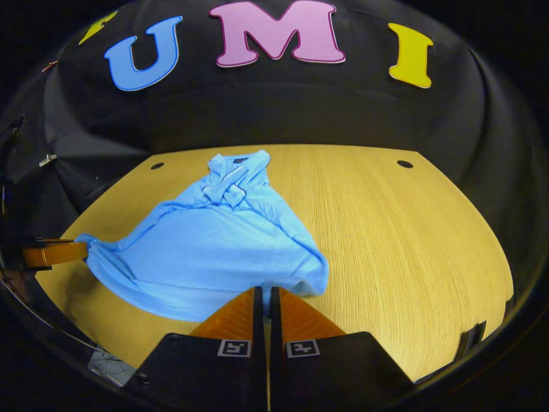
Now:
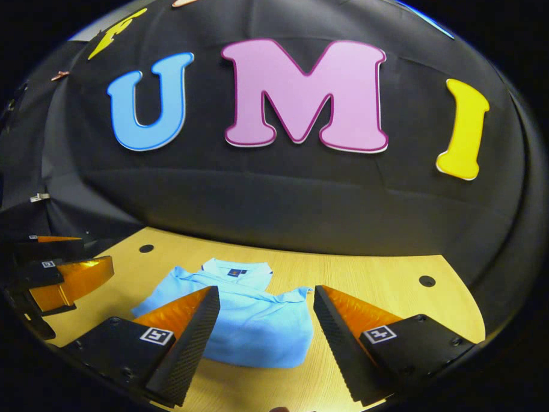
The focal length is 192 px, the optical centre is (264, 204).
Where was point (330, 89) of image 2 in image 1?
[296, 27]
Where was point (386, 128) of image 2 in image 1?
[342, 48]
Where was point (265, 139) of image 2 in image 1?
[249, 59]
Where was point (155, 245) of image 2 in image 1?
[163, 162]
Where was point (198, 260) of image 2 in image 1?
[202, 165]
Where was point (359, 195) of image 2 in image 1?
[329, 93]
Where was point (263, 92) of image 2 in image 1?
[245, 32]
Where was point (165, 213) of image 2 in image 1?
[170, 135]
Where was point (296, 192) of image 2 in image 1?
[279, 94]
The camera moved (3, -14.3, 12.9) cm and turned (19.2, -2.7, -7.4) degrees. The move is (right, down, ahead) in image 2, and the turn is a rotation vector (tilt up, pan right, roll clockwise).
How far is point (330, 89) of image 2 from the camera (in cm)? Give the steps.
Match in image 1: (296, 27)
Lens distortion: too large to triangulate
Estimated depth ≈ 29.7 cm
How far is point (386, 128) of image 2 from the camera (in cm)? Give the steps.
Match in image 1: (342, 48)
Lens distortion: too large to triangulate
Estimated depth ≈ 30.5 cm
